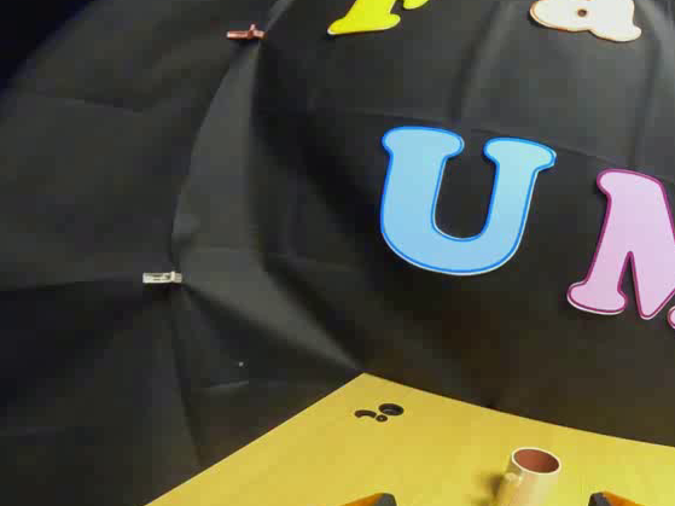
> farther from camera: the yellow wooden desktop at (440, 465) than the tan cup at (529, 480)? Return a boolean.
true
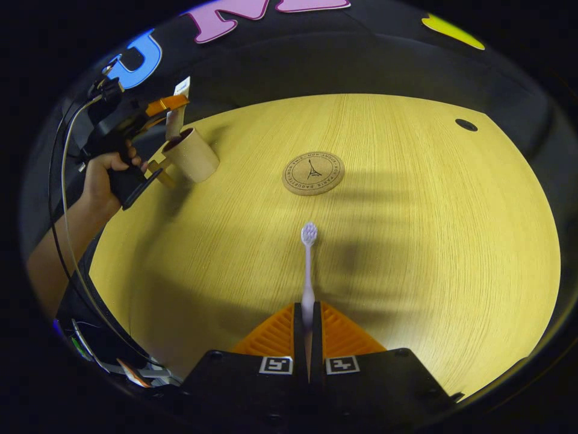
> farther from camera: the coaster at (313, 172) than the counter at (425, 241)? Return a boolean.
true
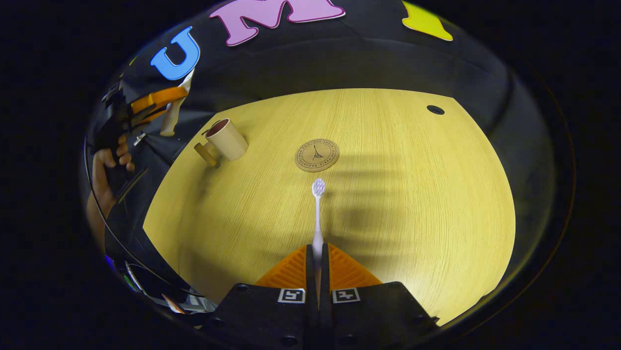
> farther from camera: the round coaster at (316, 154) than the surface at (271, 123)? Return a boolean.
false
